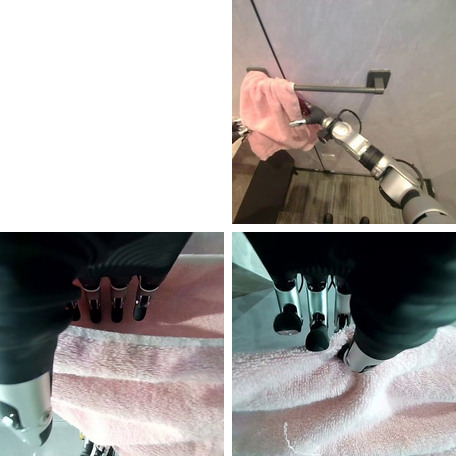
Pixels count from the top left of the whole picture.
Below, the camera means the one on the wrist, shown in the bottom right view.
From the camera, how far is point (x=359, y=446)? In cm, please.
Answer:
12.8 cm
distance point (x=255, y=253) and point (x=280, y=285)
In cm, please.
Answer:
11.3 cm
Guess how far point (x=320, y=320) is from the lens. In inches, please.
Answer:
5.3 in
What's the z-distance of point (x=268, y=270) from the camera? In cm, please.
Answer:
8.1 cm
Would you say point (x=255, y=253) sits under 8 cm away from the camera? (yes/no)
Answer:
no
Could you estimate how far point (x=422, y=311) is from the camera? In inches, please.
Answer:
2.1 in
